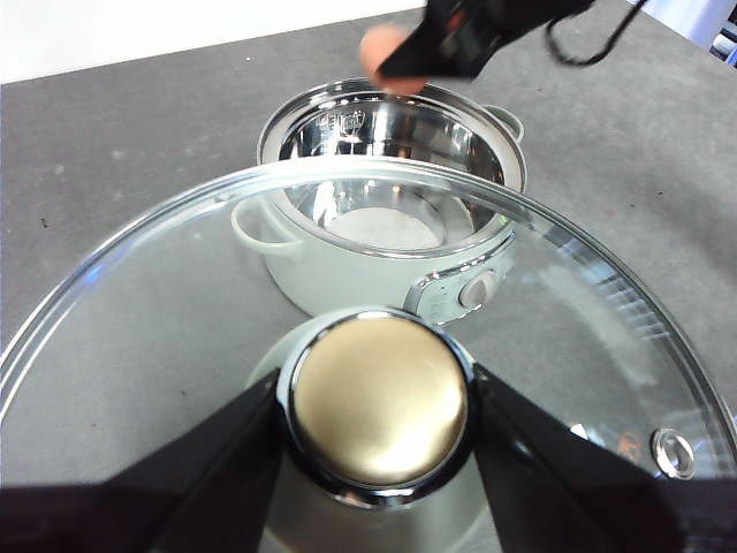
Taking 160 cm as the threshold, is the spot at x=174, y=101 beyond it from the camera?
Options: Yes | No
No
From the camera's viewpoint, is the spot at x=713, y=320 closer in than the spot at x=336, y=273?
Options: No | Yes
No
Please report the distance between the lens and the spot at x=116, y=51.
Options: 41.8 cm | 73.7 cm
73.7 cm
